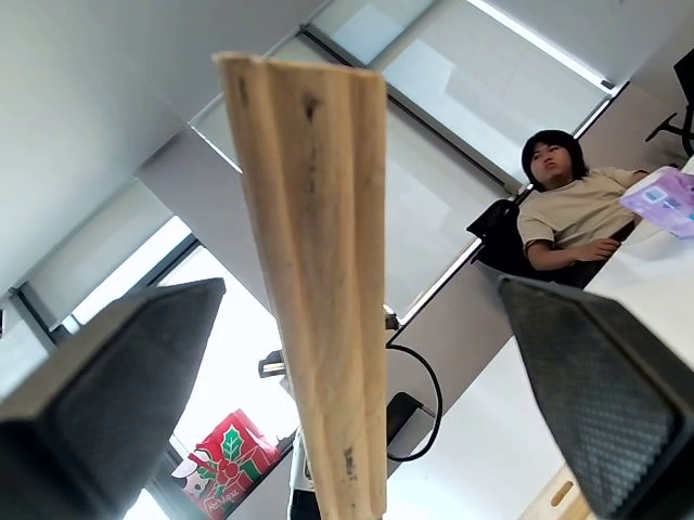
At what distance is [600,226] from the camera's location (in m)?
1.23

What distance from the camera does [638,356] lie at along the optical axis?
0.176ft

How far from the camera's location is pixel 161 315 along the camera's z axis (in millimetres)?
67

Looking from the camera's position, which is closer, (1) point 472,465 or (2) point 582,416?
(2) point 582,416

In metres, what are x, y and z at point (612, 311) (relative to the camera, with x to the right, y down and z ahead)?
(0.049, 0.007, 0.062)

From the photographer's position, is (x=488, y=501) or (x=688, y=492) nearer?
(x=688, y=492)

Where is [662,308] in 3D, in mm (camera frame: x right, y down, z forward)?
(443, 47, 467)

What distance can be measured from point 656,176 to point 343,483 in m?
0.67

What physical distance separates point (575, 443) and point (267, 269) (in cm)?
7.4

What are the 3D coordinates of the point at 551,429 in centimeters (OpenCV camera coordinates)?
(4.6, 3.6, 7.6)

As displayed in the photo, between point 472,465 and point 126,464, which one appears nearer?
point 126,464

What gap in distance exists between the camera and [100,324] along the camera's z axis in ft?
0.20

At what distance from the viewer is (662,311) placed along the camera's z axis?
1.510 feet

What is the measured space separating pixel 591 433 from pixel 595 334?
20 mm

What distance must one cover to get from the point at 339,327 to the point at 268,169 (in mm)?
37

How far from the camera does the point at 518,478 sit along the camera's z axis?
1.447 ft

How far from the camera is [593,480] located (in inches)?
2.55

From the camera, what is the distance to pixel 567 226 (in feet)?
4.20

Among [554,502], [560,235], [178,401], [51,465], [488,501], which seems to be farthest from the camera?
[560,235]

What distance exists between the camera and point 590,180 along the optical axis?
1289 millimetres

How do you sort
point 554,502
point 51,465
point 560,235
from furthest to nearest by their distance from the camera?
1. point 560,235
2. point 554,502
3. point 51,465

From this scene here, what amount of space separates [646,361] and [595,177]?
1586 millimetres
